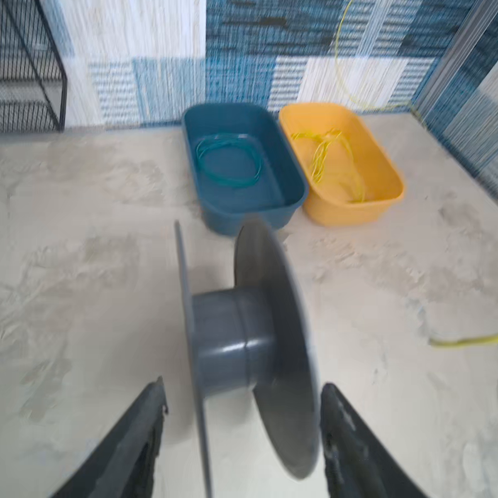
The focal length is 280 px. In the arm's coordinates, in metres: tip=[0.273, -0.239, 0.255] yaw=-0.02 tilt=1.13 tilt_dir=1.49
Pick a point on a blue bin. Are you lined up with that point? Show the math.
Blue bin: pixel (225, 221)
Where the gripper would land if lowered vertically: (208, 449)
Error right in the picture ~ 0.005 m
Error up in the picture ~ 0.235 m
Picture right, in the arm's axes = (cos(yaw), sin(yaw)) = (cos(-0.02), sin(-0.02)) = (1.000, -0.020)
Picture up, in the arm's axes = (-sin(yaw), cos(yaw)) = (0.020, 1.000)
Move = error right * picture right + error up * picture up = 0.005 * (1.000, -0.020) + 0.235 * (0.020, 1.000) = (0.010, 0.235) m
New position = tip + move = (0.273, -0.239) + (0.010, 0.235) = (0.283, -0.004) m
Length of the move = sqrt(0.010**2 + 0.235**2) = 0.235 m
Lined up (within 0.02 m)? 0.235 >= 0.02, so no
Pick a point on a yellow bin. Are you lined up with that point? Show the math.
Yellow bin: pixel (346, 212)
Where the gripper would land if lowered vertically: (208, 449)
Error right in the picture ~ 0.186 m
Error up in the picture ~ 0.268 m
Picture right, in the arm's axes = (cos(yaw), sin(yaw)) = (cos(-0.02), sin(-0.02)) = (1.000, -0.020)
Picture up, in the arm's axes = (-sin(yaw), cos(yaw)) = (0.020, 1.000)
Move = error right * picture right + error up * picture up = 0.186 * (1.000, -0.020) + 0.268 * (0.020, 1.000) = (0.191, 0.264) m
New position = tip + move = (0.273, -0.239) + (0.191, 0.264) = (0.464, 0.025) m
Length of the move = sqrt(0.191**2 + 0.264**2) = 0.326 m
Lined up (within 0.02 m)? 0.326 >= 0.02, so no
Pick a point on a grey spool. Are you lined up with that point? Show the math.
Grey spool: pixel (234, 328)
Where the gripper would land if lowered vertically: (208, 449)
Error right in the picture ~ 0.008 m
Error up in the picture ~ 0.059 m
Picture right, in the arm's axes = (cos(yaw), sin(yaw)) = (cos(-0.02), sin(-0.02)) = (1.000, -0.020)
Picture up, in the arm's axes = (-sin(yaw), cos(yaw)) = (0.020, 1.000)
Move = error right * picture right + error up * picture up = 0.008 * (1.000, -0.020) + 0.059 * (0.020, 1.000) = (0.009, 0.059) m
New position = tip + move = (0.273, -0.239) + (0.009, 0.059) = (0.282, -0.180) m
Length of the move = sqrt(0.009**2 + 0.059**2) = 0.060 m
Lined up (within 0.02 m)? 0.060 >= 0.02, so no
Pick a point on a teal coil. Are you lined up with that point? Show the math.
Teal coil: pixel (228, 183)
Where the gripper would land if lowered vertically: (208, 449)
Error right in the picture ~ 0.010 m
Error up in the picture ~ 0.349 m
Picture right, in the arm's axes = (cos(yaw), sin(yaw)) = (cos(-0.02), sin(-0.02)) = (1.000, -0.020)
Picture up, in the arm's axes = (-sin(yaw), cos(yaw)) = (0.020, 1.000)
Move = error right * picture right + error up * picture up = 0.010 * (1.000, -0.020) + 0.349 * (0.020, 1.000) = (0.017, 0.349) m
New position = tip + move = (0.273, -0.239) + (0.017, 0.349) = (0.290, 0.110) m
Length of the move = sqrt(0.017**2 + 0.349**2) = 0.349 m
Lined up (within 0.02 m)? 0.349 >= 0.02, so no
